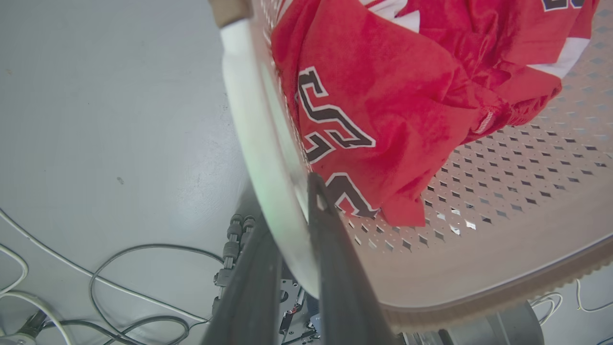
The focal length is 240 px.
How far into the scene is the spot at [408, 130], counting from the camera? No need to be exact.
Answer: ~19 centimetres
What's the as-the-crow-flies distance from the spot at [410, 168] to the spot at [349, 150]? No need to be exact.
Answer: ~5 centimetres
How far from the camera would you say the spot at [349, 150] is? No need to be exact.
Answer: ~20 centimetres
